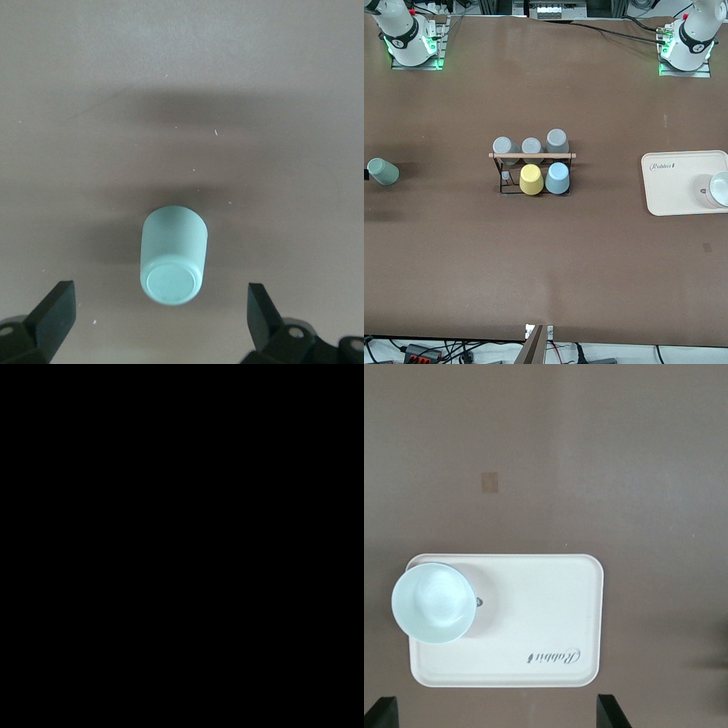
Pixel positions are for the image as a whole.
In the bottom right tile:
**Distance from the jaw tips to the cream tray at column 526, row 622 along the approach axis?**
Approximately 14.6 inches

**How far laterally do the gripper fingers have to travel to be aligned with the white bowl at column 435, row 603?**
4.7 inches to the left

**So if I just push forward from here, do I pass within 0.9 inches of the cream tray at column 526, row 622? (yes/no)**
No

